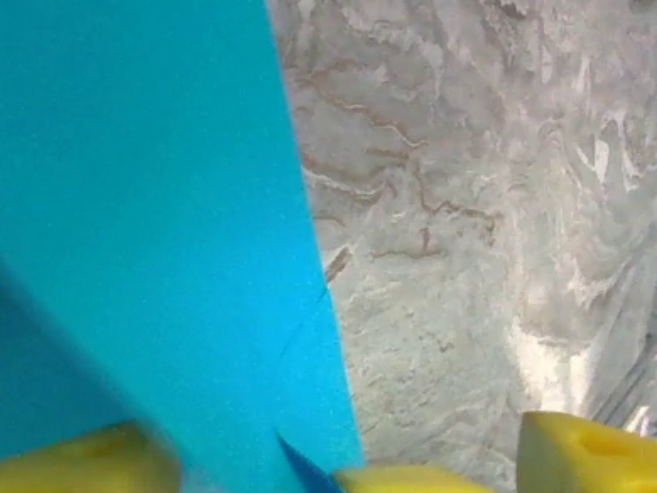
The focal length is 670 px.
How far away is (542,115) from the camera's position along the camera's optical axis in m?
0.27

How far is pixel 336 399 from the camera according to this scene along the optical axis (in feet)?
0.63

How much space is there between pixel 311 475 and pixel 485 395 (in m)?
0.14

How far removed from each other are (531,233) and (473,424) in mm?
87

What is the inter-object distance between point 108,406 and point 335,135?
82 millimetres

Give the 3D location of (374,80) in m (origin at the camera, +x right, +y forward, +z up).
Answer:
(0.012, 0.173, 0.044)

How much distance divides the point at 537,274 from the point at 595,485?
256mm

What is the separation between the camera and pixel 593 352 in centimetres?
43.9

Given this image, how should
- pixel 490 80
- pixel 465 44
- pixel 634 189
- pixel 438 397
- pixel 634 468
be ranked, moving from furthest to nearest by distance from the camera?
pixel 634 189 > pixel 438 397 > pixel 490 80 > pixel 465 44 > pixel 634 468

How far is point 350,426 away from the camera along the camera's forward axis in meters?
0.20

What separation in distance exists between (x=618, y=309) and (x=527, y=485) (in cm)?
42.1

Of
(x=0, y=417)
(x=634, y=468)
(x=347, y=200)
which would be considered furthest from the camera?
(x=347, y=200)

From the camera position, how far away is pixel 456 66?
0.20 m

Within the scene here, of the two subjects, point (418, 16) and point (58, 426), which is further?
point (418, 16)

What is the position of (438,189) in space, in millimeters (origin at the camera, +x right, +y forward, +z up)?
(36, 215, 19)

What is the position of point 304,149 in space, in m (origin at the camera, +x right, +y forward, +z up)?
(-0.006, 0.158, 0.023)

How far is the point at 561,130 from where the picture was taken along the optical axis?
296mm

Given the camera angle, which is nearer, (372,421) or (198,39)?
(198,39)

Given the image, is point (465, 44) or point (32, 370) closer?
point (32, 370)

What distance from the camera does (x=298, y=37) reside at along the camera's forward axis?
0.15 metres

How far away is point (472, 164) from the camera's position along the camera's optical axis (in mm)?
231

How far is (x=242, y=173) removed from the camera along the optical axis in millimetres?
138

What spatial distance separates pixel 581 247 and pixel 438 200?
0.18 meters
